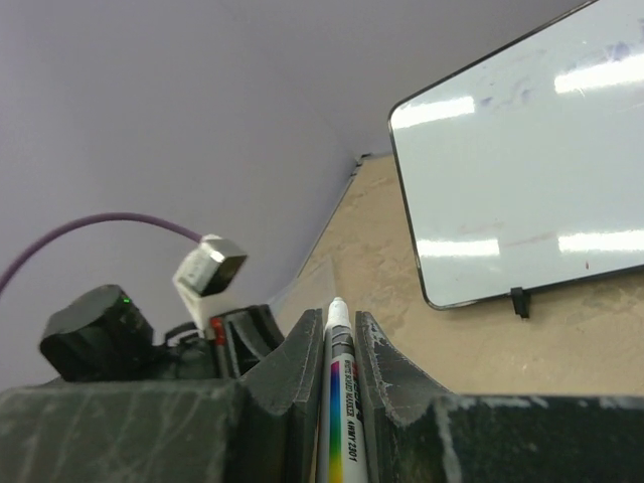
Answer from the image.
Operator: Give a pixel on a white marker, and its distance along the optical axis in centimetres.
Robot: (341, 404), 9.6 cm
